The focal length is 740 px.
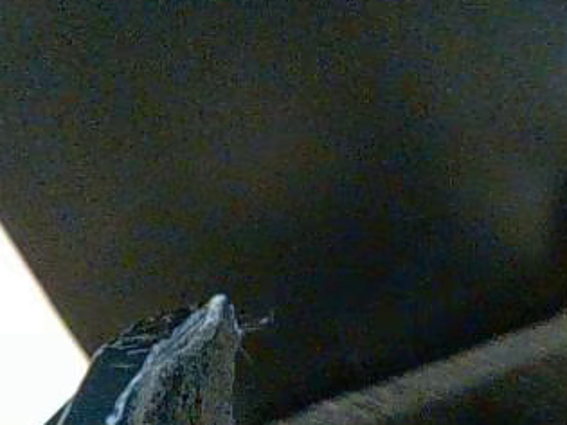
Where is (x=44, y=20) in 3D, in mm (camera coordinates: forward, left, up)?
(237, 74, 59)

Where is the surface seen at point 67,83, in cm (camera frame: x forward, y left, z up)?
(25.2, 7.1, 4.3)

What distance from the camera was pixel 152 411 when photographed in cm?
7.3

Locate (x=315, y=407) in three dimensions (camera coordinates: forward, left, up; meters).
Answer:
(0.412, -0.019, -0.111)

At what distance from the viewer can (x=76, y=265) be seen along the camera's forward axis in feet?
0.971

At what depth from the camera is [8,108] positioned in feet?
0.819

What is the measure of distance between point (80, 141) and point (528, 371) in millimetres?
304

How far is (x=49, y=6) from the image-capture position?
0.235 meters

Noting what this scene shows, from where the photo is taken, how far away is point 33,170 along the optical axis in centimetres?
26.6

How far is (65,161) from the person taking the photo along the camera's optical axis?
0.882ft

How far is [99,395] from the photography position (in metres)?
0.075

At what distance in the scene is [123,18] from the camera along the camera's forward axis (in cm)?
24.6

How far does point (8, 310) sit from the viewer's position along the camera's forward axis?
298 mm
